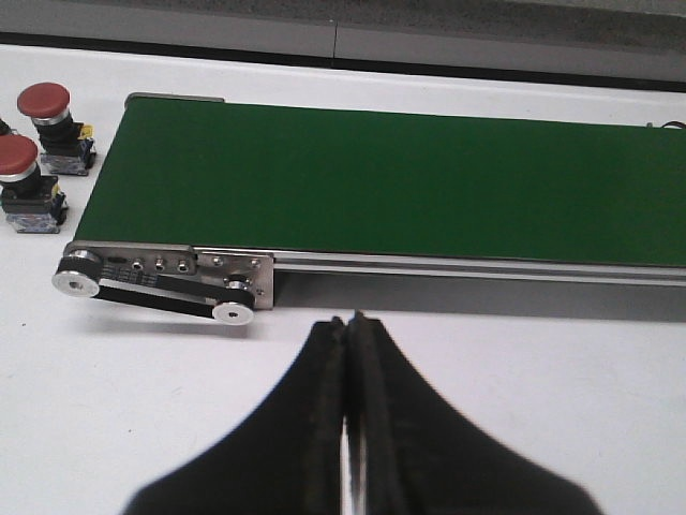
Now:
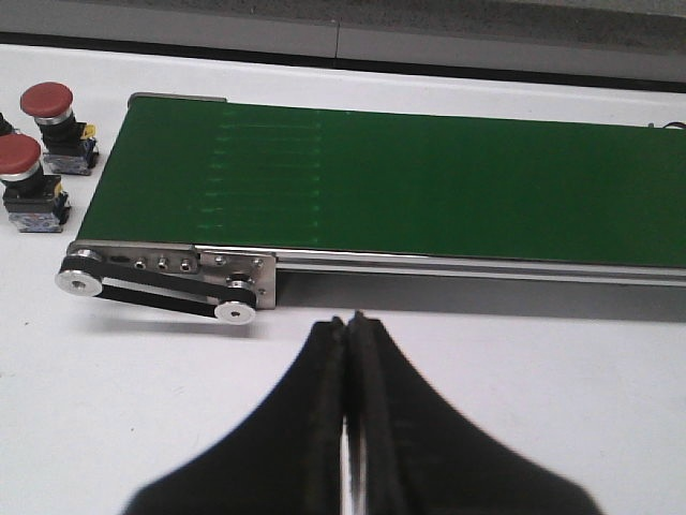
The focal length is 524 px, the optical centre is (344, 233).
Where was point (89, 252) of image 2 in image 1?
[86, 253]
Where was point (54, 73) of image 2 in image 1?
[51, 73]
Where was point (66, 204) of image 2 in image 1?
[64, 205]
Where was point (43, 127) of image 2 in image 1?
[40, 127]
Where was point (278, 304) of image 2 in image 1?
[275, 304]
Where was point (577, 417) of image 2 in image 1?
[575, 418]
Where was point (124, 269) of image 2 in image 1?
[121, 270]
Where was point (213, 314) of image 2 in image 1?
[211, 315]
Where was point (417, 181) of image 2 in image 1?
[415, 182]
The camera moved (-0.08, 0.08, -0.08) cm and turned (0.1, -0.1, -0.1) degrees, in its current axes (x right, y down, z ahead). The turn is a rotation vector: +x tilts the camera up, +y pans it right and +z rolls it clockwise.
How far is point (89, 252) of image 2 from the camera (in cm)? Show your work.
Match in image 1: (86, 253)
Lens distortion: small
With the camera's turn undone = (86, 253) rotated by (-0.1, 0.1, 0.1) degrees = (87, 253)
Disparity in x = 87 - 89 = -2 px, too small to triangulate
Depth ~ 33.1 cm
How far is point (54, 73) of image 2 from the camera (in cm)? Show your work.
Match in image 1: (51, 73)
Lens distortion: small
With the camera's turn undone = (51, 73) rotated by (-0.1, 0.1, 0.1) degrees = (53, 74)
Disparity in x = 53 - 54 = -1 px, too small to triangulate
Depth ~ 54.7 cm
